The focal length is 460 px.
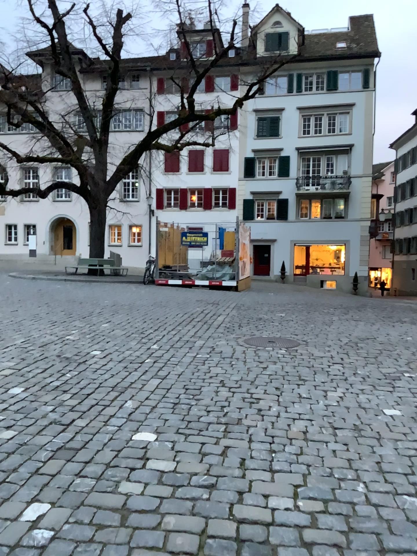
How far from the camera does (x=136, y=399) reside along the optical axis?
3986 millimetres

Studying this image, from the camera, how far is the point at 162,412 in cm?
370

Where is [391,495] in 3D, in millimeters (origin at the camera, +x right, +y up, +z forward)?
(1013, -1234, 2555)

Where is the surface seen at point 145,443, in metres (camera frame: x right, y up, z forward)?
(-0.42, -1.16, 3.12)

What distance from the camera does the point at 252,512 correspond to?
235 cm

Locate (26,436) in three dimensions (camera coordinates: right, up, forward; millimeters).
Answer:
(-1249, -1132, 3180)

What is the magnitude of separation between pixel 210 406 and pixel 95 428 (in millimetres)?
988

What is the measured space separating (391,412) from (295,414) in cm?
81

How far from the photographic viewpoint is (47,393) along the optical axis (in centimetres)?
405

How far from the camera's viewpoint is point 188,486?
257cm

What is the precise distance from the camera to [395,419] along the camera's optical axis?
145 inches

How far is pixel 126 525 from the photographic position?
87.0 inches

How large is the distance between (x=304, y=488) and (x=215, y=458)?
589 mm

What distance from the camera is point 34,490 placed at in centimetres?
251

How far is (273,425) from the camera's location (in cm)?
349
